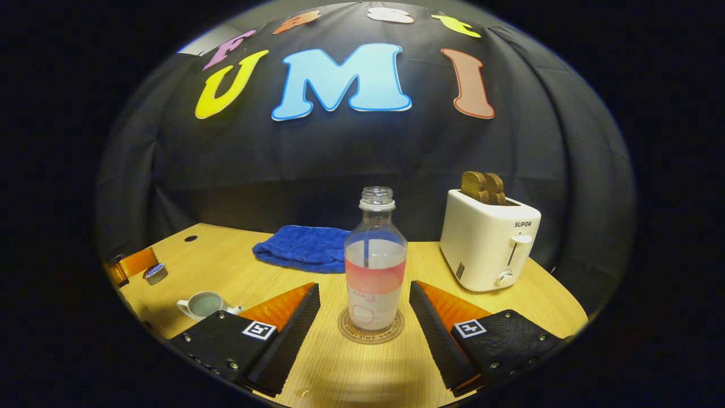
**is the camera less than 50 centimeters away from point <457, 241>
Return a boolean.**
True

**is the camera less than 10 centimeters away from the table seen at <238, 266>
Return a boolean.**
False

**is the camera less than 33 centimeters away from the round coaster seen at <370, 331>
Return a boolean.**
True

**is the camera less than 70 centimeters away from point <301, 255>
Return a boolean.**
True

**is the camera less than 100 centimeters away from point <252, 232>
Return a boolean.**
True

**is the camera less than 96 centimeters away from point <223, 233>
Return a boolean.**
True

